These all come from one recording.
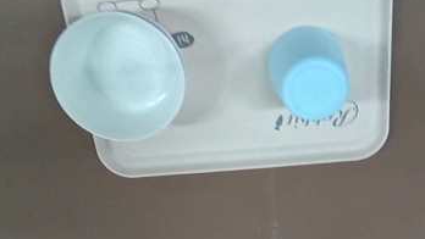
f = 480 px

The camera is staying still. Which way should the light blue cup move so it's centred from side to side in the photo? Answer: left
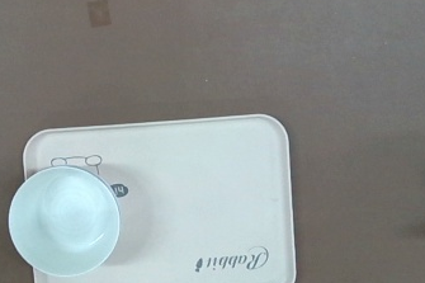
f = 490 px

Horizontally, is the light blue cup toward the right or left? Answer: left
